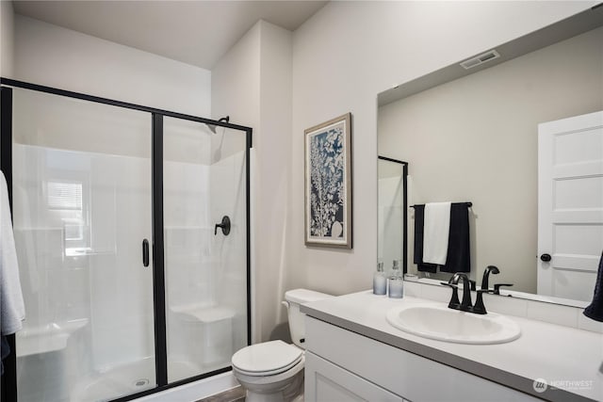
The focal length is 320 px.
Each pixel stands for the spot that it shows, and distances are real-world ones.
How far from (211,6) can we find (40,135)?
1.35 metres

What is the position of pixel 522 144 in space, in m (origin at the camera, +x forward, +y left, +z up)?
(1.25, -0.86, 0.22)

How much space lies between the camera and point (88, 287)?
2.04 m

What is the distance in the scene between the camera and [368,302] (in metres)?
1.50

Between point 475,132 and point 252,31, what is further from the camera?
point 252,31

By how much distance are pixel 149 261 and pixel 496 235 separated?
77.6 inches

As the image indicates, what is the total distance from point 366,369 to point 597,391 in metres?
0.63

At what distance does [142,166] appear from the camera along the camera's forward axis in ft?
7.20

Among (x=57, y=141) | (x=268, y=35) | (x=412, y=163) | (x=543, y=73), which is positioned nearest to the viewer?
(x=543, y=73)

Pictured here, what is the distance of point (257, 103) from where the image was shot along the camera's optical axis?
2.36 metres

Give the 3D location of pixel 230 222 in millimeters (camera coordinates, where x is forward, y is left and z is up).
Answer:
(2420, 533, -162)

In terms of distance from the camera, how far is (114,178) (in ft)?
7.04

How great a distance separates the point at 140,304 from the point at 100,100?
4.36 feet

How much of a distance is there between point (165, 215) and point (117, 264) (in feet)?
1.50

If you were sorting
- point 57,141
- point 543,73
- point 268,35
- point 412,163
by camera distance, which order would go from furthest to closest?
1. point 268,35
2. point 57,141
3. point 412,163
4. point 543,73

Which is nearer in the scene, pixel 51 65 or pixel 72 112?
pixel 72 112

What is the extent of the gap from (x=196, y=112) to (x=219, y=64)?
1.61 ft

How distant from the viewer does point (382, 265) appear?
5.84 ft

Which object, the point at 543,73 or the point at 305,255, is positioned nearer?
the point at 543,73

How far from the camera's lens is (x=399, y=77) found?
5.56ft

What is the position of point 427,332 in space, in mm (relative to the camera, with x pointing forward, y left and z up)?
(1028, -400, -420)

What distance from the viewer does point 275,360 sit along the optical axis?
5.83 feet

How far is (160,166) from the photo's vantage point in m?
2.12
